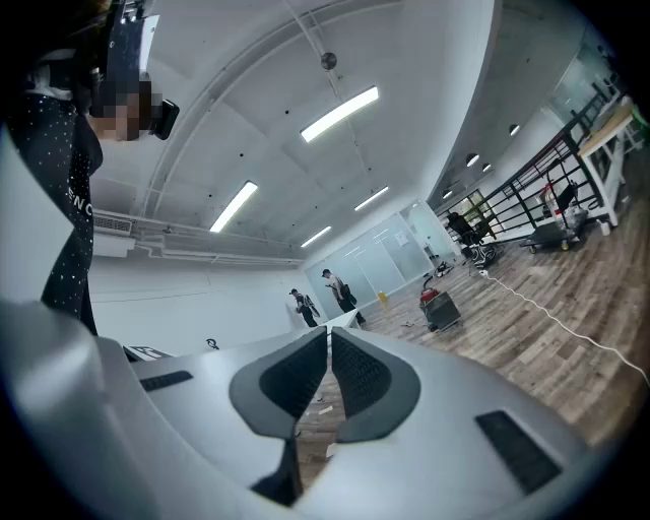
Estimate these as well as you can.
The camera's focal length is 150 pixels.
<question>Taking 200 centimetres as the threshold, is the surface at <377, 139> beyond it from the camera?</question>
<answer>yes</answer>
